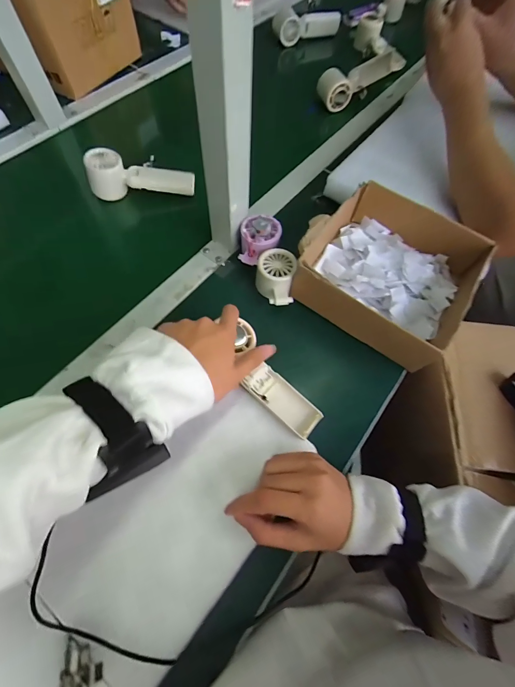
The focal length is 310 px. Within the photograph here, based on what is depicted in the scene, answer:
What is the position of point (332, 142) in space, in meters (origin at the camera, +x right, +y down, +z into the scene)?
(0.142, -0.380, 0.590)

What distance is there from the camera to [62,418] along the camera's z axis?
19.3 cm

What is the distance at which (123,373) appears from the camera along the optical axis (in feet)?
0.728

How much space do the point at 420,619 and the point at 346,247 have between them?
1.633 feet

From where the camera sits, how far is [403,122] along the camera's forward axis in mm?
620

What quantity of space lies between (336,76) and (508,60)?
0.329m

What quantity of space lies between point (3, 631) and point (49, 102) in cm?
74.5

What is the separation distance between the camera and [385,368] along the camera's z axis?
0.412 m

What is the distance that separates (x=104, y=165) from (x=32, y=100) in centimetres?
20.9

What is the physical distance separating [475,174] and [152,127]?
2.404 feet

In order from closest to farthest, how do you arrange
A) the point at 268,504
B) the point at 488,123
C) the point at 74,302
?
the point at 268,504, the point at 488,123, the point at 74,302

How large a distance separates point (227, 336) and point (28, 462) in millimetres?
182

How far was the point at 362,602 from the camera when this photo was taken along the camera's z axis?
377 mm

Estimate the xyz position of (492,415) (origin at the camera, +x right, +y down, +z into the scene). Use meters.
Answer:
(0.318, 0.097, 0.422)

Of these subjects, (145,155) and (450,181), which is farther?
(145,155)

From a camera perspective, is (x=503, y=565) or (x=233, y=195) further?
(x=233, y=195)

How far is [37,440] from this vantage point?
17.8cm

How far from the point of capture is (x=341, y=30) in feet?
2.487

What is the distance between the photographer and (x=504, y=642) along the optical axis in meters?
0.274

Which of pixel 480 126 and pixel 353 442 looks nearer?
pixel 353 442

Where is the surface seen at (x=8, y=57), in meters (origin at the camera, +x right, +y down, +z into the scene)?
(-0.382, -0.439, 0.480)

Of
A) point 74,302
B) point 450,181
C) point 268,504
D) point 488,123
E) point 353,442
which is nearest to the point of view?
point 268,504

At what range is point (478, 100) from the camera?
17.16 inches
